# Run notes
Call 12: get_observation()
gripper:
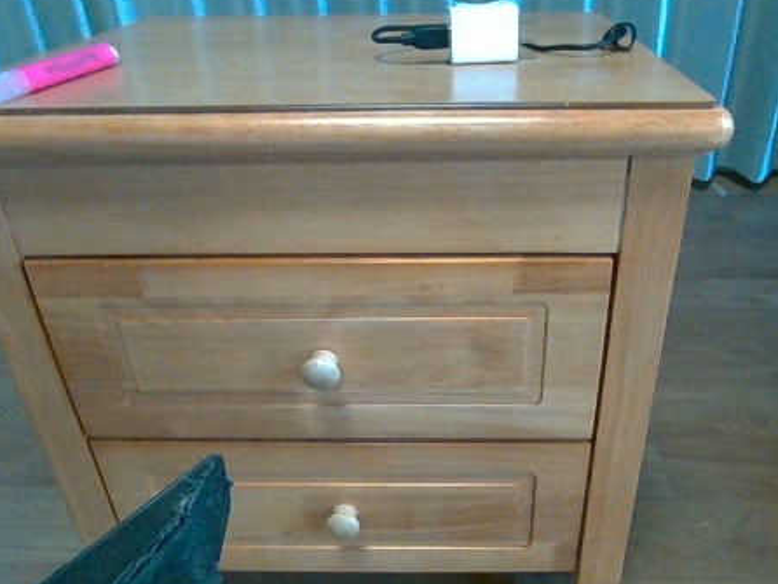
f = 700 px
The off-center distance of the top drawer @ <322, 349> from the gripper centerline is 9 cm left.
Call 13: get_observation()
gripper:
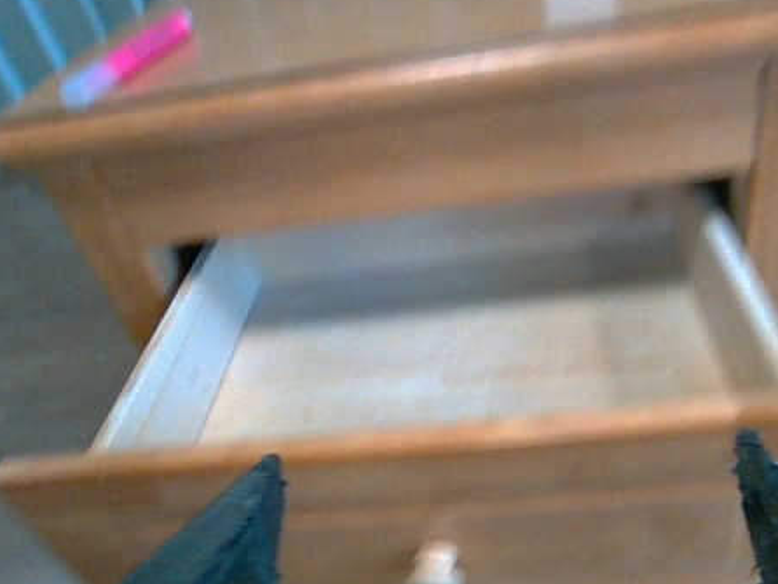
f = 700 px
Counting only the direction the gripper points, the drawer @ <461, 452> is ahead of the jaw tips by 13 cm.
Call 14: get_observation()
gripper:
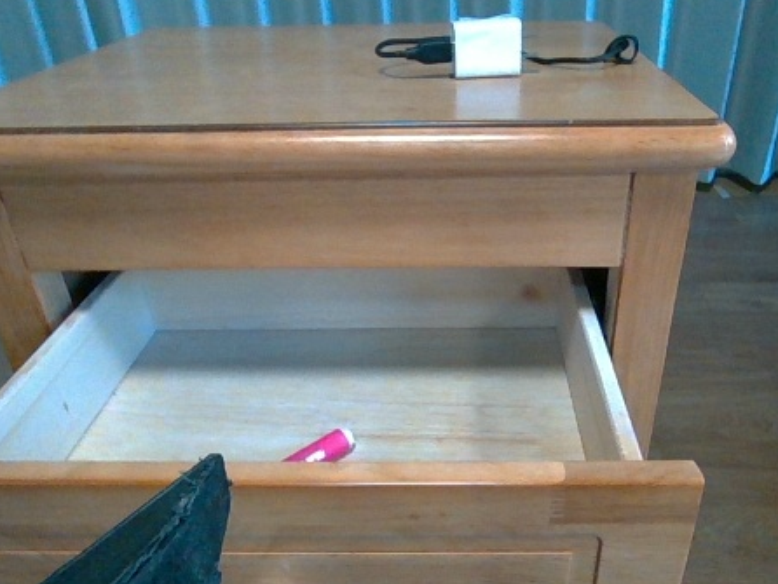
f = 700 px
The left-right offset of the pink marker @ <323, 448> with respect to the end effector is 8 cm left.
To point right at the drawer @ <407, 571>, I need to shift 2 cm left and 17 cm down.
